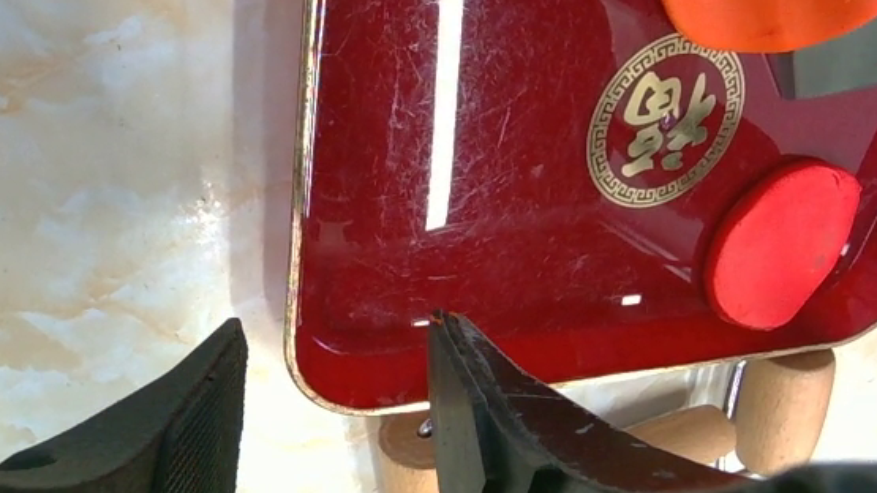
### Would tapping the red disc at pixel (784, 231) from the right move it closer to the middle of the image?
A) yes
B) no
A)

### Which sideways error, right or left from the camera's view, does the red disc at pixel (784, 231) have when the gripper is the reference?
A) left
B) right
B)

